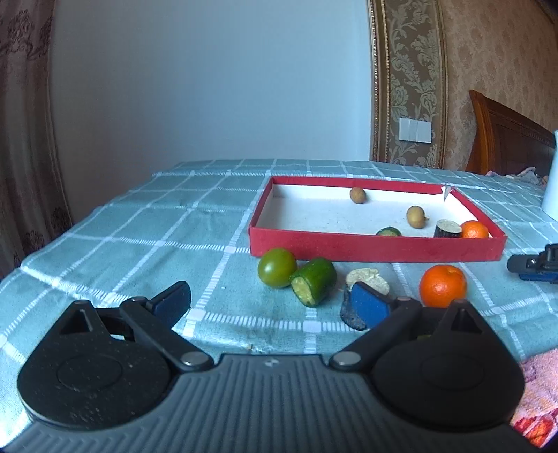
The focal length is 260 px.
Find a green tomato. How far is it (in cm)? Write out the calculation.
Location: (277, 267)
Opposite edges: (267, 285), (286, 249)
Size in pixels = sqrt((286 - 267)^2 + (285 - 249)^2) = 41 px
True size: about 3.4 cm
Depth = focal length * true size / size in pixels = 260 * 3.4 / 41 = 21.6 cm
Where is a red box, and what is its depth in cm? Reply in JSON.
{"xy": [377, 247], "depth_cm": 23.8}
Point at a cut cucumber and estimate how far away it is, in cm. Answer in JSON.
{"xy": [314, 286], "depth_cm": 18.5}
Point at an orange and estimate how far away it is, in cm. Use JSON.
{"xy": [473, 230], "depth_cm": 23.0}
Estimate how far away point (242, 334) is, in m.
0.172
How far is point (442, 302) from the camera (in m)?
0.166
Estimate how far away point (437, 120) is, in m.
0.866
